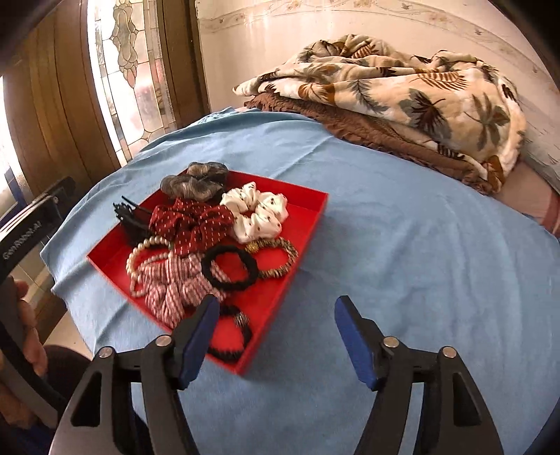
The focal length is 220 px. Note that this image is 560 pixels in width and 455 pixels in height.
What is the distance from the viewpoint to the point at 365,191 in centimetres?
33.7

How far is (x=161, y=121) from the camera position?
2.718 feet

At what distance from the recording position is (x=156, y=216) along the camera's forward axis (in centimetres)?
20.7

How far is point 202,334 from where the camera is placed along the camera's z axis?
0.09 metres

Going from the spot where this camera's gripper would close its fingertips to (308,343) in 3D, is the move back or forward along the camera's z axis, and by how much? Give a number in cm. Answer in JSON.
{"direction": "forward", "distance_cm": 4.6}

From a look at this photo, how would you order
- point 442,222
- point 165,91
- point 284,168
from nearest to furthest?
1. point 442,222
2. point 284,168
3. point 165,91

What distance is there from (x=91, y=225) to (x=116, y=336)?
0.26 m

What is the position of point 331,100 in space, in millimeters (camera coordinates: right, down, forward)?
(143, -365, 459)

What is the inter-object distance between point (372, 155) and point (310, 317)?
42.5 cm

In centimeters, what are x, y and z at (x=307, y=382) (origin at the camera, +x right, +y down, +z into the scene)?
(2.5, 11.6, 15.0)

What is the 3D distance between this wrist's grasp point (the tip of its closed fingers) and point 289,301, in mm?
83

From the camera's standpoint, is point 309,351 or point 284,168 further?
point 284,168

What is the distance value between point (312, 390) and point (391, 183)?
36.9cm

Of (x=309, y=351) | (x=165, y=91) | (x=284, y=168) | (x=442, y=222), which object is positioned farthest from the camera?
(x=165, y=91)

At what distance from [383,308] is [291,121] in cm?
53.8

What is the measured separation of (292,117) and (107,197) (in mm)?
526

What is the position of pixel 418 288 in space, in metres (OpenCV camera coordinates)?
(0.164, 0.055, 0.205)

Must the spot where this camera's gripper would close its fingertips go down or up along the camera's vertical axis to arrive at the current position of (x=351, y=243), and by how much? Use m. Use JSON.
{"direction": "up", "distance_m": 0.035}

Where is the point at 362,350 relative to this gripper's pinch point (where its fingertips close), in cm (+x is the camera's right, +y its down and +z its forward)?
(3.3, 0.7, -5.7)

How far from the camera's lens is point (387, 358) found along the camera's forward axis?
65 millimetres

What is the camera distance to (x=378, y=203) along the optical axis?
12.39 inches

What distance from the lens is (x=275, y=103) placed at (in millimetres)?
609

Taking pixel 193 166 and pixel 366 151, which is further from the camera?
pixel 366 151

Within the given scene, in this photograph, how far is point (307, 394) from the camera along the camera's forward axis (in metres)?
0.14

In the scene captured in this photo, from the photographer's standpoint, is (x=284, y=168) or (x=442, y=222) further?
(x=284, y=168)

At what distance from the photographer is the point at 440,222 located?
0.918ft

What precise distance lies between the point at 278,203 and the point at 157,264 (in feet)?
0.51
